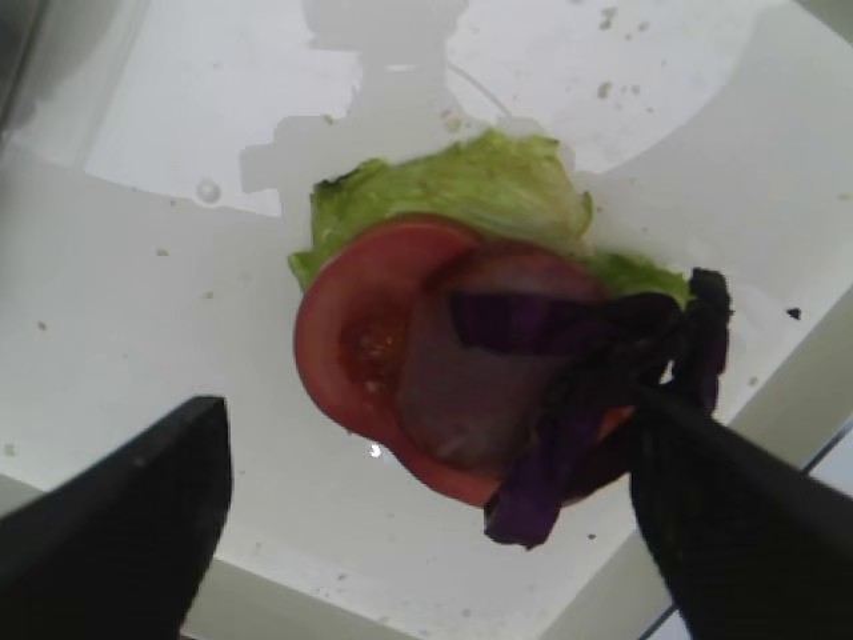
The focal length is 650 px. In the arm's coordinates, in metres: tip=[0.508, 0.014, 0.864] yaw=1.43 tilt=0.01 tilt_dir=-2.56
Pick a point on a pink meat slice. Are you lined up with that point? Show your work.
Pink meat slice: pixel (467, 400)
Where the gripper would land: (431, 362)
Error right in the image ≈ 0.009 m
Error up in the image ≈ -0.011 m
Image right, in the arm's axes = (cos(yaw), sin(yaw)) = (cos(1.43), sin(1.43)) = (0.140, 0.990)
Image up, in the arm's axes = (-sin(yaw), cos(yaw)) = (-0.990, 0.140)
Move = error right × image right + error up × image up = 0.009 × (0.140, 0.990) + (-0.011) × (-0.990, 0.140) = (0.012, 0.007) m
New position = tip + move = (0.508, 0.014) + (0.012, 0.007) = (0.520, 0.021) m
Length of the move = √(0.012² + 0.007²) = 0.014 m
Lined up (within 0.02 m)? 0.014 < 0.02, so yes
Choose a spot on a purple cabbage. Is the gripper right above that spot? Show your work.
Purple cabbage: pixel (620, 343)
Where the gripper would land: (431, 362)
Error right in the image ≈ 0.041 m
Error up in the image ≈ 0.008 m
Image right, in the arm's axes = (cos(yaw), sin(yaw)) = (cos(1.43), sin(1.43)) = (0.140, 0.990)
Image up, in the arm's axes = (-sin(yaw), cos(yaw)) = (-0.990, 0.140)
Move = error right × image right + error up × image up = 0.041 × (0.140, 0.990) + 0.008 × (-0.990, 0.140) = (-0.002, 0.042) m
New position = tip + move = (0.508, 0.014) + (-0.002, 0.042) = (0.506, 0.056) m
Length of the move = √((-0.002)² + 0.042²) = 0.042 m
Lined up (within 0.02 m)? 0.042 ≥ 0.02, so no
